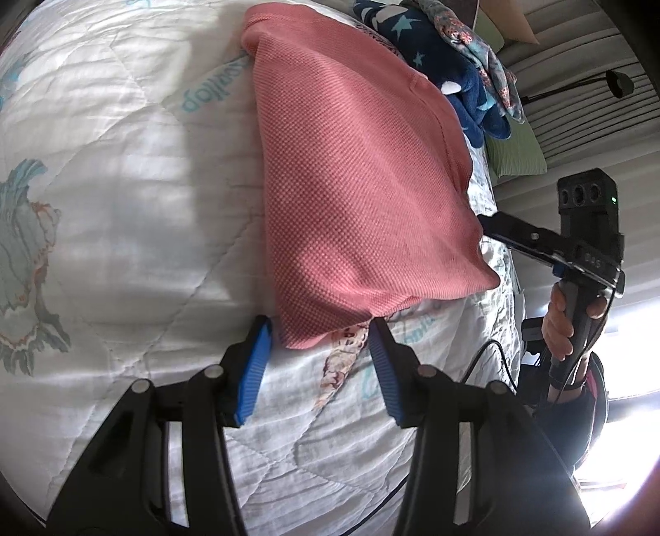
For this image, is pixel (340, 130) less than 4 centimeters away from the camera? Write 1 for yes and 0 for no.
0
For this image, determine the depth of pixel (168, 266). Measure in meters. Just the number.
0.092
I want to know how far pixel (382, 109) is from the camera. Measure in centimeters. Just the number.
12.8
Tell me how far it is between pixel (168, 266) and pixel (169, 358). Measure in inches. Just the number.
1.5
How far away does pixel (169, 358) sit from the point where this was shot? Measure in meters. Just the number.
0.085
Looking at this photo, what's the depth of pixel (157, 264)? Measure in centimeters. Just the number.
9.0
